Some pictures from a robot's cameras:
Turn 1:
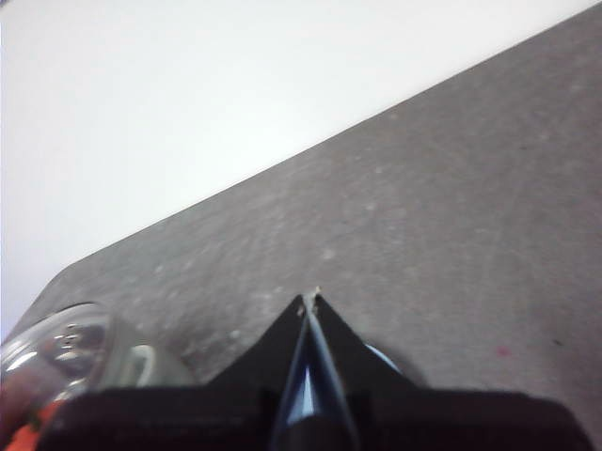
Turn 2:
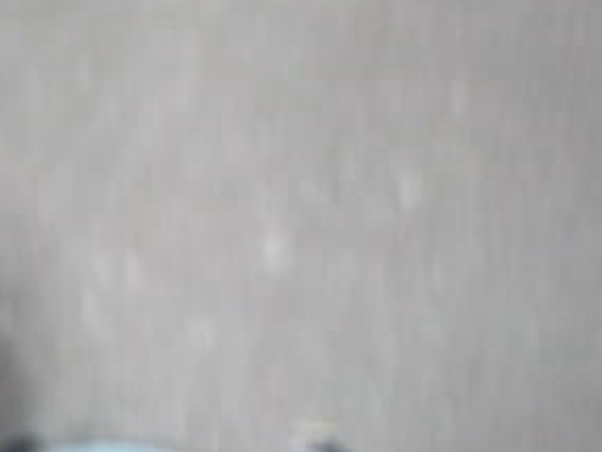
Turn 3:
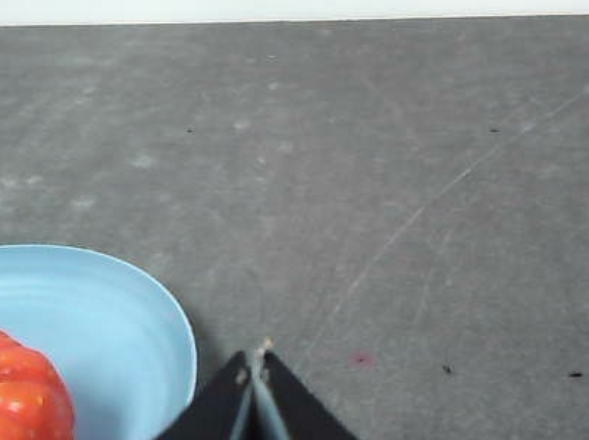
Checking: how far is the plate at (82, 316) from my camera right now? 31.7 cm
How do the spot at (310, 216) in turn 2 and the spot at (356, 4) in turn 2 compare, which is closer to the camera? The spot at (310, 216) in turn 2
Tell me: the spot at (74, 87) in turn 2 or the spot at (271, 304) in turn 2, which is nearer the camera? The spot at (271, 304) in turn 2
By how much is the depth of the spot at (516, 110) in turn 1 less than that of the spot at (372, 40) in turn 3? 13.9 cm
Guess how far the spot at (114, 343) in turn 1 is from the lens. 35.2 cm
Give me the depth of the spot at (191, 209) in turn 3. 41.2 cm
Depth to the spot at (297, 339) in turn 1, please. 9.9 cm
